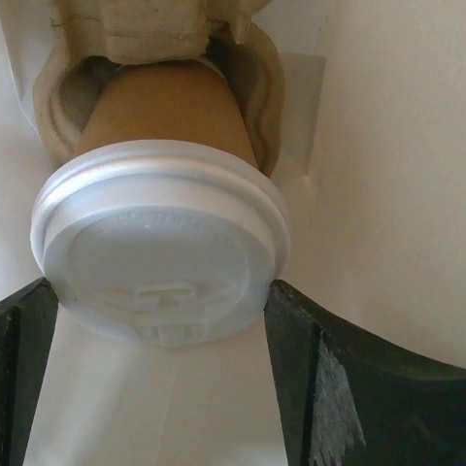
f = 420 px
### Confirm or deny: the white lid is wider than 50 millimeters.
Yep.

